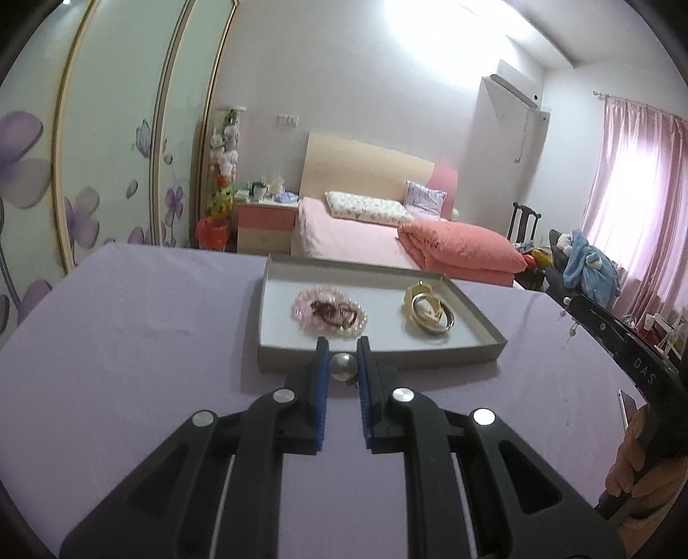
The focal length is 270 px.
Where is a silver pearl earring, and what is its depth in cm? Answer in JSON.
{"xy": [343, 367], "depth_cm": 11.3}
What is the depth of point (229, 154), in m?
1.68
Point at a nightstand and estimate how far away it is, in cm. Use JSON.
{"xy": [262, 219], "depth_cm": 185.1}
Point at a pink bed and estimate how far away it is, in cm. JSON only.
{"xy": [387, 232], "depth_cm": 177.6}
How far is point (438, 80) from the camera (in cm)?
182.1
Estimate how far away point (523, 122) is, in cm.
212.9
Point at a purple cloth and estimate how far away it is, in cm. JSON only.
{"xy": [129, 344], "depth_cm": 21.4}
